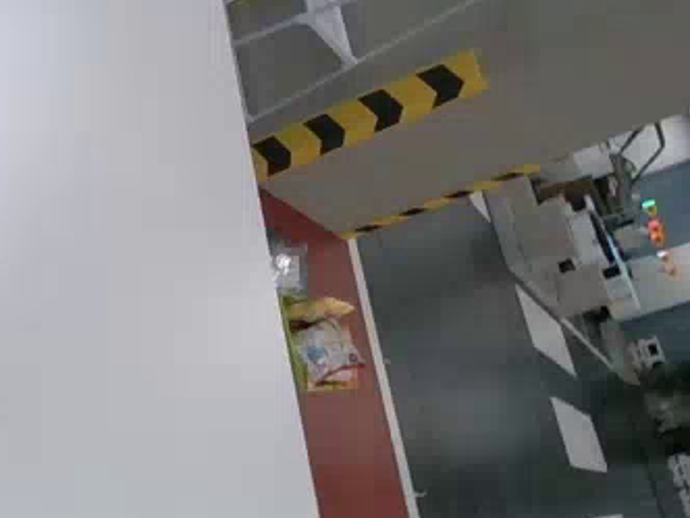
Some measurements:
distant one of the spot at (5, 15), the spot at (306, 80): The spot at (306, 80).
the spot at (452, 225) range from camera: 17.6 ft.
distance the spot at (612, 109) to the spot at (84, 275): 8.3 ft.
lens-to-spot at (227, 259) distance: 1.7 ft.
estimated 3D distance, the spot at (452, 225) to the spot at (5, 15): 16.5 ft.
